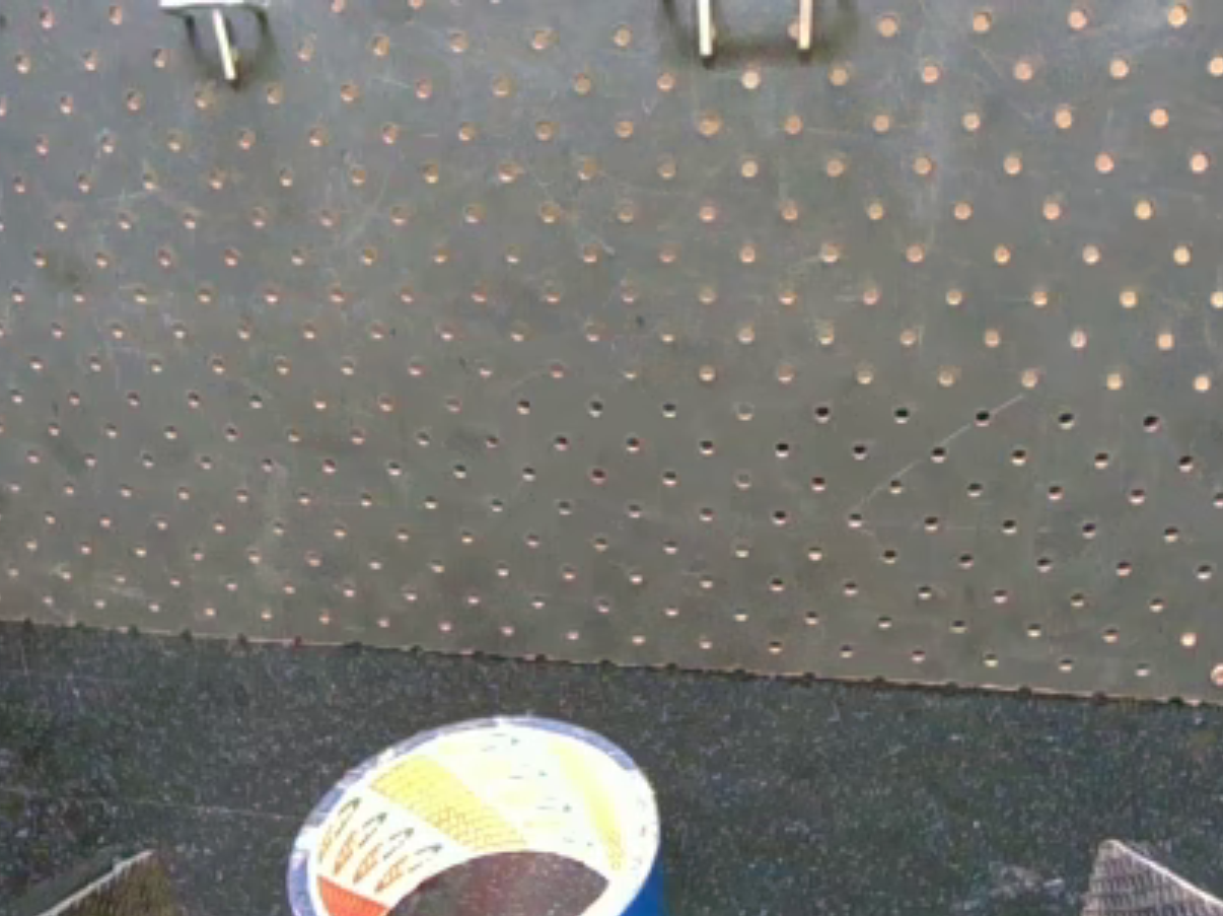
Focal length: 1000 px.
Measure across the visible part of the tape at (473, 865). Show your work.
Real size ≈ 8.8 cm
Edge pixels: (293, 905), (661, 905)
Size in pixels = 661 − 293 = 368 px
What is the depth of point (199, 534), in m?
0.400
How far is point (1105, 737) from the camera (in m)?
0.341
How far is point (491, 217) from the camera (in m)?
0.324
